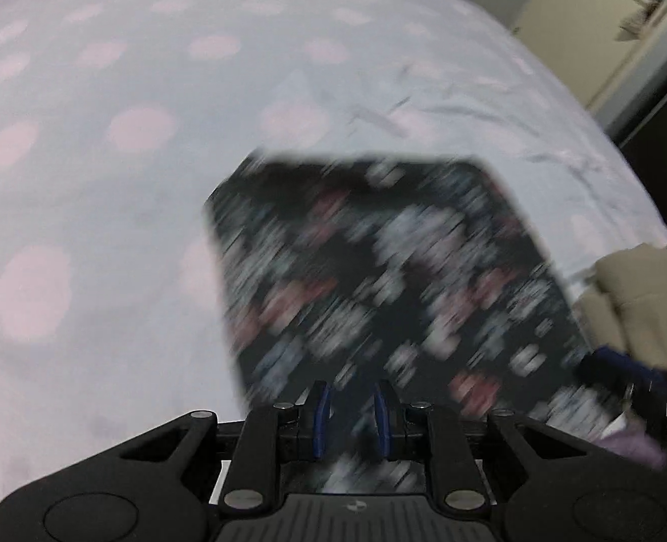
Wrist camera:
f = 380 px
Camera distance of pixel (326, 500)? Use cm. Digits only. 5.9
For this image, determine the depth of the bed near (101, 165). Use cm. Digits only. 26.3
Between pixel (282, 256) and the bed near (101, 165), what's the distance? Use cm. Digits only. 19.1
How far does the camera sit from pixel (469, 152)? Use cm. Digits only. 39.4
